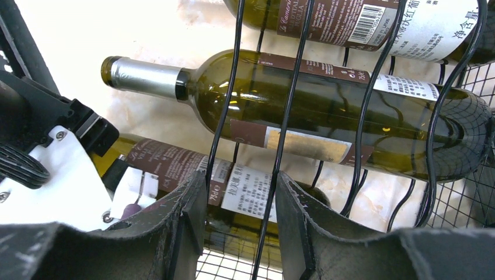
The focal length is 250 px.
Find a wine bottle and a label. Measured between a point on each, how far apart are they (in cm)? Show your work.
Wine bottle: pixel (330, 88), depth: about 17.4 cm
Label: pixel (248, 186), depth: about 19.0 cm
Gap in the image plane: about 9.0 cm
Depth gap = 19.0 - 17.4 = 1.6 cm
Distance = sqrt(gap in the image plane^2 + depth gap^2) = sqrt(9.0^2 + 1.6^2) = 9.1 cm
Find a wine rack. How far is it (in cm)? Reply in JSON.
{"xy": [457, 206], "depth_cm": 23.2}
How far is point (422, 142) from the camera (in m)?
0.171
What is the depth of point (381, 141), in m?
0.174
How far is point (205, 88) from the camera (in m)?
0.192
